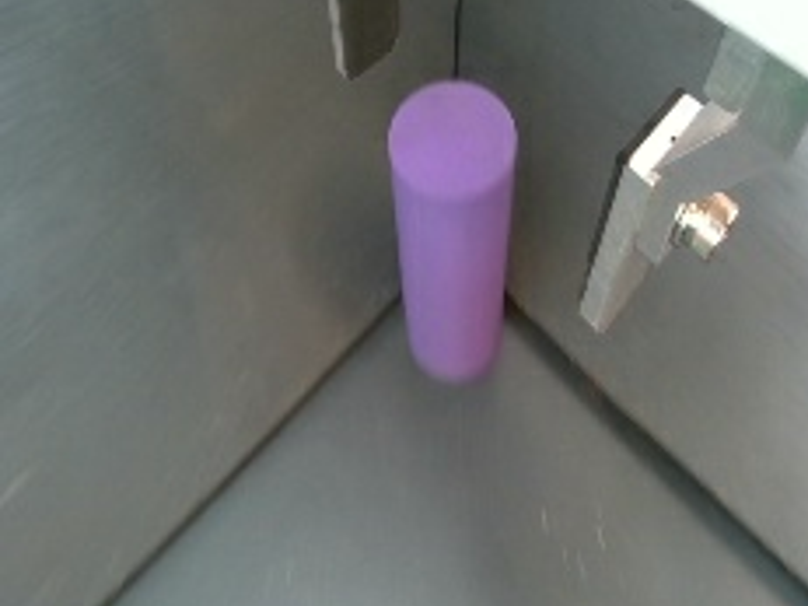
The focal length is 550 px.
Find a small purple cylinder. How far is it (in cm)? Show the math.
Pixel: (452, 145)
Opposite edges: (400, 231), (508, 231)
Size in pixels = 508 - 400 = 108 px
Real size ~ 4.4 cm
Depth = focal length * real size / size in pixels = 550 * 4.4 / 108 = 22.4 cm
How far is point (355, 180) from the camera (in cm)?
27.7
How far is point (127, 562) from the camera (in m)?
0.229
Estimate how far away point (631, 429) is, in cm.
26.1
